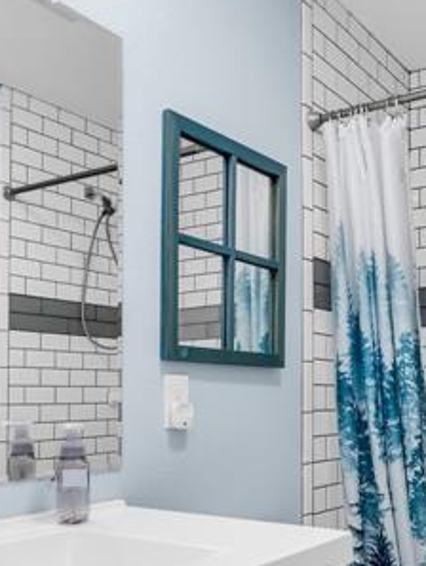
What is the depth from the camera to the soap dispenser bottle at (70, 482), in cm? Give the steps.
Edge pixels: (71, 428), (73, 524)
True size across the view ≈ 19.1 cm
Apparent size = sqrt((73 - 71)^2 + (524 - 428)^2) = 96 px
Focal length ≈ 750 px
Distance = focal length * true size / apparent size = 750 * 19.1 / 96 = 149.2 cm
